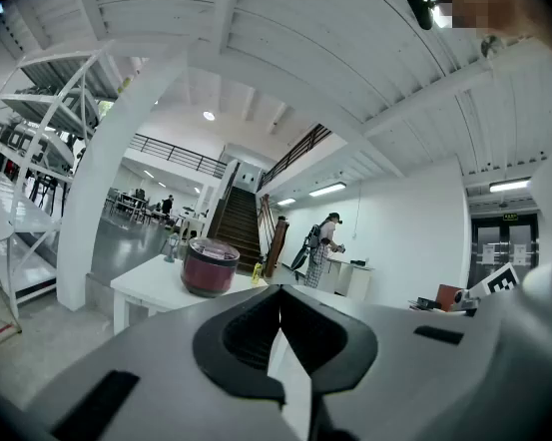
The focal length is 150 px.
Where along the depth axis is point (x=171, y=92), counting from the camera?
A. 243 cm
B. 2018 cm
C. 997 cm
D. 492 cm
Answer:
D
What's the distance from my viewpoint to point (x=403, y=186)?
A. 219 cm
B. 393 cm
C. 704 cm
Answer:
A
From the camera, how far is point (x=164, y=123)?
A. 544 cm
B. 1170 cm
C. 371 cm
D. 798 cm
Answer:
A
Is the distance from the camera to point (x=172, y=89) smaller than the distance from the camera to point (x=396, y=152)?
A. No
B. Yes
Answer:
A
